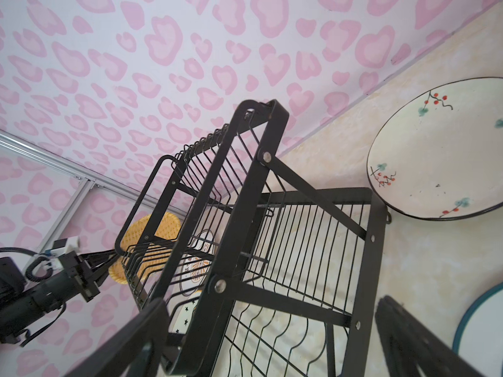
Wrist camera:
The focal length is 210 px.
**Question:** Which way should the sprig-painted cream plate located at column 467, row 147 slide to get closer to the centre of the photo, left or right?
**Answer:** left

**Question:** For a narrow frame that holds only half the photo, right or left, which half should go in so the sprig-painted cream plate located at column 467, row 147 is excluded?
**Answer:** left

